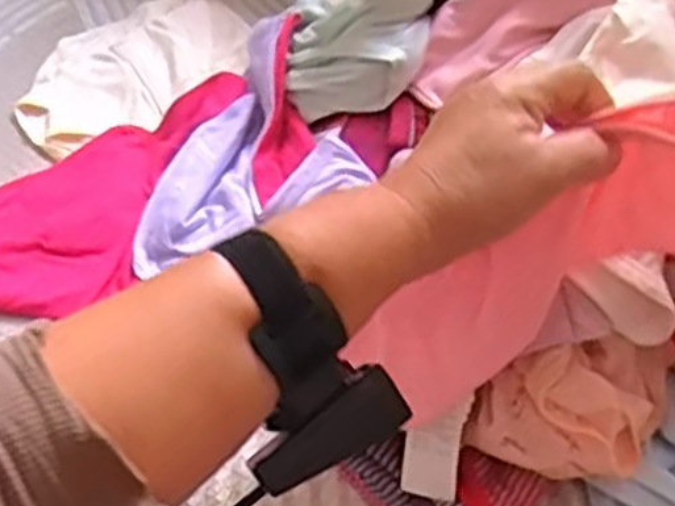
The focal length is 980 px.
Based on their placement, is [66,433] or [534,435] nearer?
[66,433]

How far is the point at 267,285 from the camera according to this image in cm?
38.2

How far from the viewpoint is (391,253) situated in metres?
0.394

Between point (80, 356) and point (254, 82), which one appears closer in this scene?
point (80, 356)

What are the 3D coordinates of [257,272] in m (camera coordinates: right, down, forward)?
(-0.032, 0.008, 0.386)

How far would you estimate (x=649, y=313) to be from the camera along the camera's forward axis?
53.5cm

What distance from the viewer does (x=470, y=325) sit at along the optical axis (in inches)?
19.95

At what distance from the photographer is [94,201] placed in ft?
2.290

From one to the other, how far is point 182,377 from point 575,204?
0.214 m

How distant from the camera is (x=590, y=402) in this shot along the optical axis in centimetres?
54.4

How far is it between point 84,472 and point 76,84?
1.848 feet

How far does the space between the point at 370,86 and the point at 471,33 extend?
0.265ft

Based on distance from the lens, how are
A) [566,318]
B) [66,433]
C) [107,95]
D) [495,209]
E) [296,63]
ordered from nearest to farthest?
[66,433] < [495,209] < [566,318] < [296,63] < [107,95]

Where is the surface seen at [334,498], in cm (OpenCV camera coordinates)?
(-0.2, 14.5, 57.9)

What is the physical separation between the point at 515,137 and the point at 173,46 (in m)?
0.502

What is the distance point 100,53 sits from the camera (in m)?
0.838

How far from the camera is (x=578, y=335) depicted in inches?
20.89

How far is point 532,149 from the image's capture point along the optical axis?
1.323ft

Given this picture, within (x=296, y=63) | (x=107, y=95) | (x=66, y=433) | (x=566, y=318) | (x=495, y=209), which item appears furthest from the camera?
(x=107, y=95)

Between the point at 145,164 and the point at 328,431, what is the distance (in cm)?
36.5

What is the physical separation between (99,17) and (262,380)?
610 mm

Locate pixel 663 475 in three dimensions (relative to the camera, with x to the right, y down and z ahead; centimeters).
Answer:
(18.9, 12.9, 57.1)

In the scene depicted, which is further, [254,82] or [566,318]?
[254,82]
